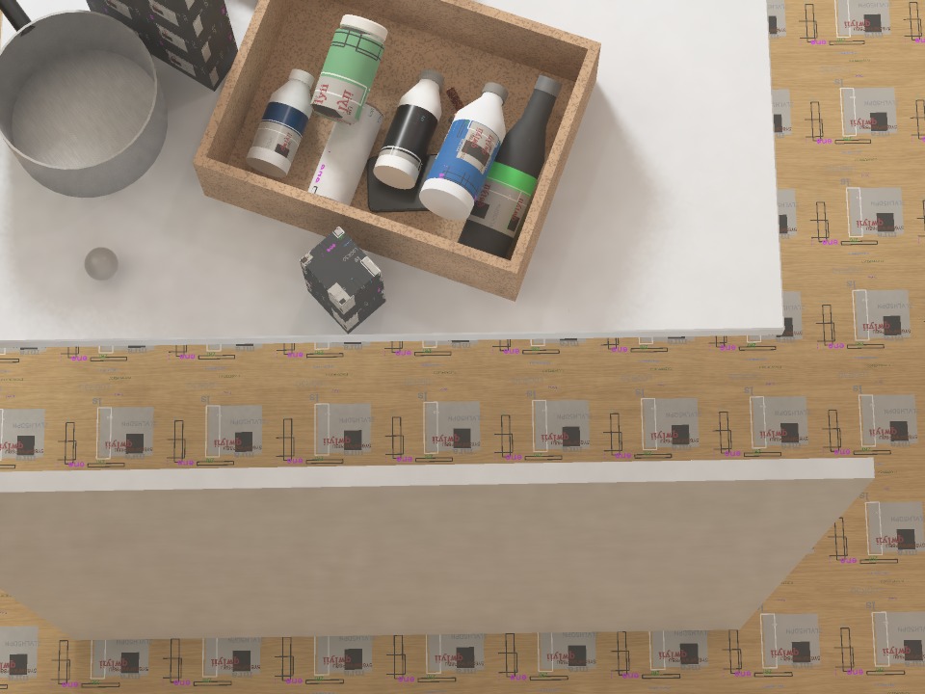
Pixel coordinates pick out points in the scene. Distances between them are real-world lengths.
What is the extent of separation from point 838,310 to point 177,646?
3.636 feet

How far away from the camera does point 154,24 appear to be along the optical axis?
263.4 cm

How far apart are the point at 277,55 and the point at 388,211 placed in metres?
0.246

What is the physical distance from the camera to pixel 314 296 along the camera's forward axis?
2.673 m

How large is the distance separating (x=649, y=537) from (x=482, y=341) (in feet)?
3.151

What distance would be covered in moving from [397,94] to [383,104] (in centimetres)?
2.2

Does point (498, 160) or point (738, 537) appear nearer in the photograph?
point (738, 537)

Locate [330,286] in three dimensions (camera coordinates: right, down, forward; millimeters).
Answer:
(-150, -69, 2552)

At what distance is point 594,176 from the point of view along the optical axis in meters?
2.719

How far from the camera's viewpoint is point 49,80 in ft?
9.027

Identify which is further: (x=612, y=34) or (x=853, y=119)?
(x=853, y=119)

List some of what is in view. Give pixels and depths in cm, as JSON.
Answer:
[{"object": "pot", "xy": [79, 101], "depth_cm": 274.4}]

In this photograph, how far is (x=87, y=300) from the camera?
268.6 centimetres

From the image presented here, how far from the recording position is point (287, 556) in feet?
8.372

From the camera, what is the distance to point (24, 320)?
268.0 centimetres

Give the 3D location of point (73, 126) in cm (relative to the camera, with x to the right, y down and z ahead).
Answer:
(-47.6, -26.9, 273.6)

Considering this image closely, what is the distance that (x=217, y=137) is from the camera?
2625 millimetres

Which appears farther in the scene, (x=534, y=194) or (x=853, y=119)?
(x=853, y=119)
